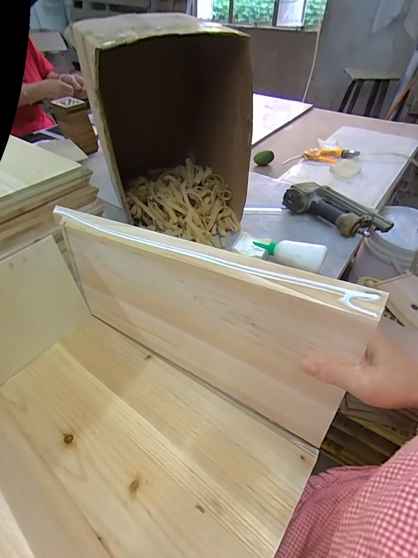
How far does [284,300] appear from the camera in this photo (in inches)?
11.60

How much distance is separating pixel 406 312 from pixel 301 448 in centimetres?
82.6

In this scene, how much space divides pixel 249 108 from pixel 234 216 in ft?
0.79

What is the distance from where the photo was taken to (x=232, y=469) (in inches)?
14.67

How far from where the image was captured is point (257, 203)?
822 millimetres

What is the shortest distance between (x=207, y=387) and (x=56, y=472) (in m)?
0.21

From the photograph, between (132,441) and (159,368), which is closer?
(132,441)

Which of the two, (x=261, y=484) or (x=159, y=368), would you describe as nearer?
(x=261, y=484)

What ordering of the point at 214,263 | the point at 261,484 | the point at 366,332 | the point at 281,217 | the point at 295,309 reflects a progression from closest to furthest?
the point at 366,332 → the point at 295,309 → the point at 214,263 → the point at 261,484 → the point at 281,217

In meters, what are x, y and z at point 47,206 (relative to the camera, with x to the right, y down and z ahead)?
(-0.279, -0.125, 0.518)

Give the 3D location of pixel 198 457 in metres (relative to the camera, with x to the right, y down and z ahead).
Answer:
(-0.013, 0.228, 0.382)

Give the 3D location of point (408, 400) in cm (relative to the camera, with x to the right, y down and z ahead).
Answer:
(18.3, 11.2, 27.4)

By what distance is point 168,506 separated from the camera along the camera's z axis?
347 mm

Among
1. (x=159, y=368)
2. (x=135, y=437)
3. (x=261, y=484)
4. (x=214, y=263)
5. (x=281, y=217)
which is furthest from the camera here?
(x=281, y=217)

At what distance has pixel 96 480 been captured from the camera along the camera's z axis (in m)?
0.37

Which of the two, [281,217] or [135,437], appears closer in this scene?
[135,437]

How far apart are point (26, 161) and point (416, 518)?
672 millimetres

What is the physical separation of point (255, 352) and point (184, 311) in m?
0.10

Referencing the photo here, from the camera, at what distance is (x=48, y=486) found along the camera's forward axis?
35.9cm

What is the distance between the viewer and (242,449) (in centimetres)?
38.7

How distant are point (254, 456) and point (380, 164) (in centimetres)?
98.6

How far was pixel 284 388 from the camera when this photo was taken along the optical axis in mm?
359

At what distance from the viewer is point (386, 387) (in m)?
0.27
